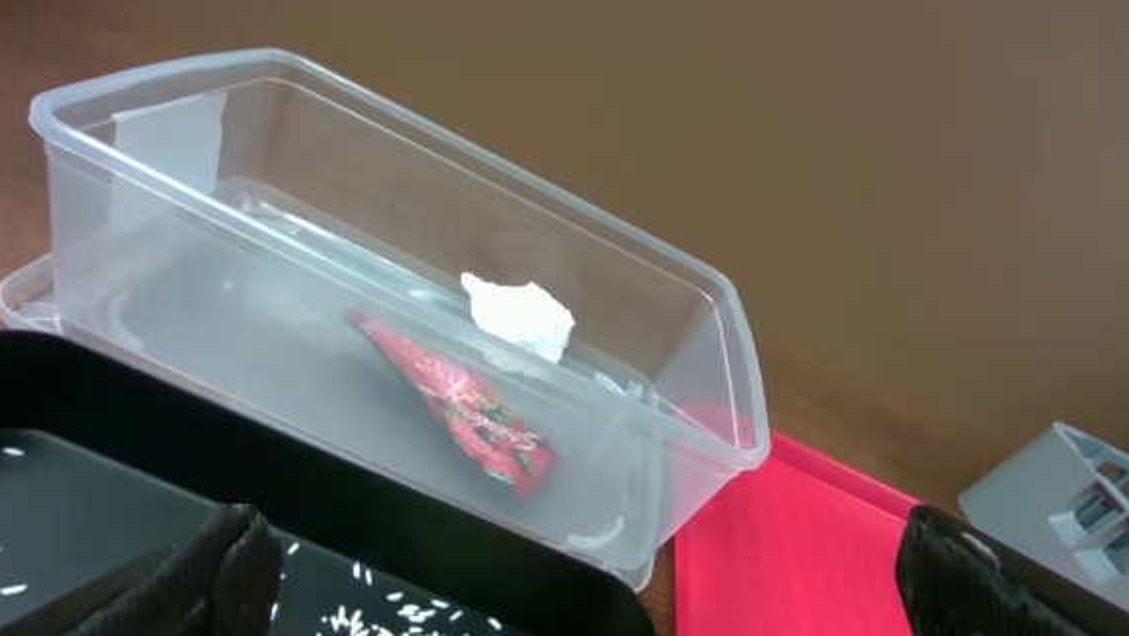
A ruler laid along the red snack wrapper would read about 0.10 m.
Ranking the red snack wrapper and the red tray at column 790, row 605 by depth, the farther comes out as the red tray.
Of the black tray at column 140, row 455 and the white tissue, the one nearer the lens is the black tray.
